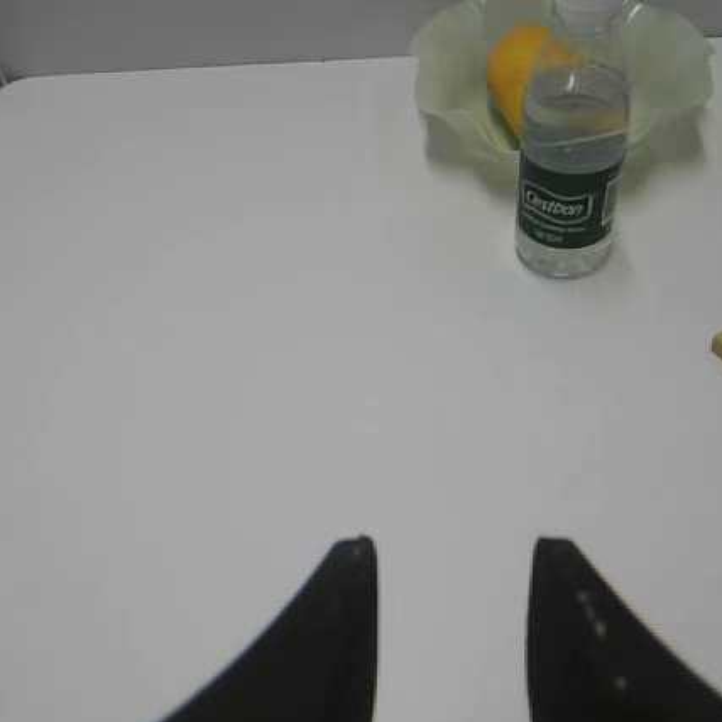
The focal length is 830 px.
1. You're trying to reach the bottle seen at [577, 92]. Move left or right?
Right.
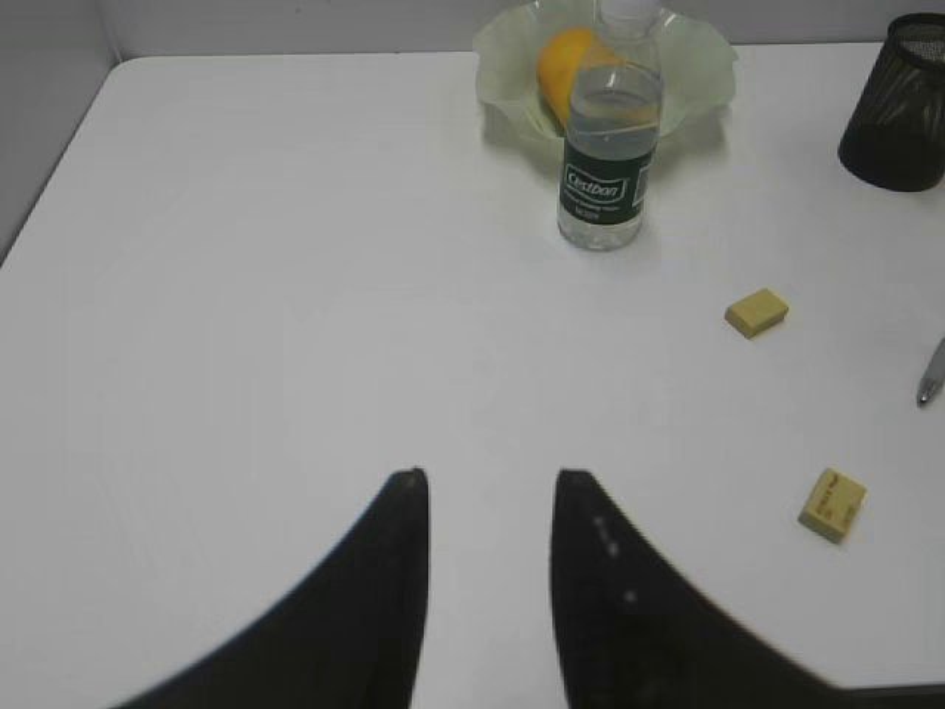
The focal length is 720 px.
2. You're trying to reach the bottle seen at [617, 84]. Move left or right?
Right.
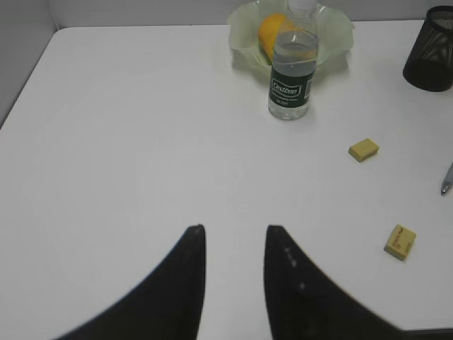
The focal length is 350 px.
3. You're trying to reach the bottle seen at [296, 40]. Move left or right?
Right.
